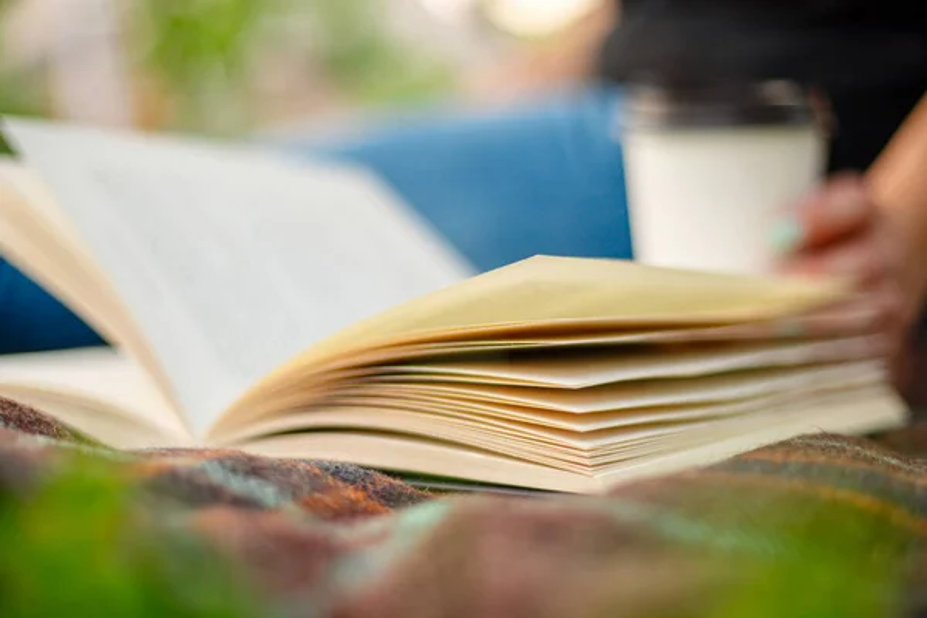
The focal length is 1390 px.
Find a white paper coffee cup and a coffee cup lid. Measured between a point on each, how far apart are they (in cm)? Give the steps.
White paper coffee cup: pixel (717, 172), depth: about 61.2 cm
Coffee cup lid: pixel (717, 105), depth: about 60.9 cm
Offset in the image plane: about 2.9 cm
Depth offset = 61.2 - 60.9 = 0.3 cm
Distance = sqrt(offset in the image plane^2 + depth offset^2) = sqrt(2.9^2 + 0.3^2) = 2.9 cm
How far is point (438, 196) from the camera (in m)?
0.815
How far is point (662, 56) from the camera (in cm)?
84.9
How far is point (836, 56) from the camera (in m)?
0.818
